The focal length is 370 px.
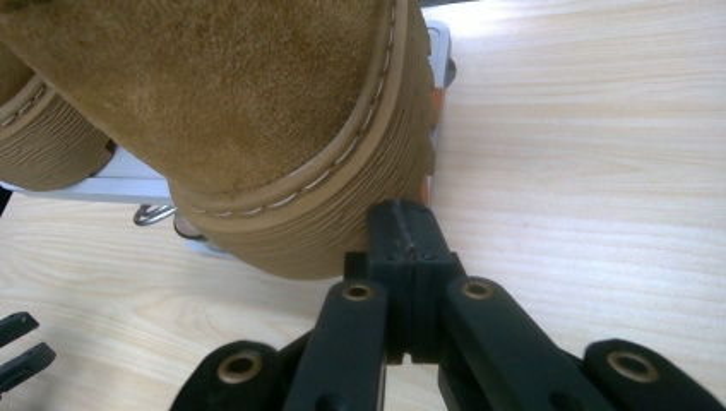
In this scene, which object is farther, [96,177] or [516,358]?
[96,177]

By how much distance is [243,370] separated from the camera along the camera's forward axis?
2.31 inches

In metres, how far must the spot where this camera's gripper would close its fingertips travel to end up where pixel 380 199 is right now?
0.033

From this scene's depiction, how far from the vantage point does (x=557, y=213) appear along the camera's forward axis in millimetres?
279

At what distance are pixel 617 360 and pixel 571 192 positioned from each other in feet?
0.839

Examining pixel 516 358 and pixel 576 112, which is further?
pixel 576 112

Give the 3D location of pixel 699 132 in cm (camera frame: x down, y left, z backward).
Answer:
(-5.2, -24.2, -26.5)

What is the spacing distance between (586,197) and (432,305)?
9.65 inches

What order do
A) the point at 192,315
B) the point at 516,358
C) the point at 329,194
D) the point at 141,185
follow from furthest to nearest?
the point at 192,315
the point at 141,185
the point at 329,194
the point at 516,358

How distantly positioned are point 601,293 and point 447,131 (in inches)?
6.85

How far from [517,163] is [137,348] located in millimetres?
398

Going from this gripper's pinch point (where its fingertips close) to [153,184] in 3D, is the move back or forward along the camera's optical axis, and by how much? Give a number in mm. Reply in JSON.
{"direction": "forward", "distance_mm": 76}

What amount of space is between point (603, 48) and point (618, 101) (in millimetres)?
53

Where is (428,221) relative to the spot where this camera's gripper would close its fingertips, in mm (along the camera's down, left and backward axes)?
(-1, -12, -3)

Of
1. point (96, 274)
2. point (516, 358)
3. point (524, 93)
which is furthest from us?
point (96, 274)

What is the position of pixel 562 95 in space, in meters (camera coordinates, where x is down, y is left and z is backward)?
(-0.092, -0.167, -0.308)

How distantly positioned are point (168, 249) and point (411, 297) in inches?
15.09

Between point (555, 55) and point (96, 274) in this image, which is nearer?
point (555, 55)

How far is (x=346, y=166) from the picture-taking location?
0.133 meters

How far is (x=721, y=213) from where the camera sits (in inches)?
9.62

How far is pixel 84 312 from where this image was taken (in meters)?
0.408

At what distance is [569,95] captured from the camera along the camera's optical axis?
0.306 m

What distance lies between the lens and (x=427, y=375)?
272 mm

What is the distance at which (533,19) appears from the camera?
338 millimetres

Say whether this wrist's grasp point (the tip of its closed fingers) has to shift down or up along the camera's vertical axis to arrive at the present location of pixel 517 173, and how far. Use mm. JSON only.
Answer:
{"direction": "up", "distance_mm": 32}

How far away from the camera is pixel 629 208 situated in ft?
0.866

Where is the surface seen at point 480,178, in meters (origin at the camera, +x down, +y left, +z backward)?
(-0.022, -0.098, -0.310)
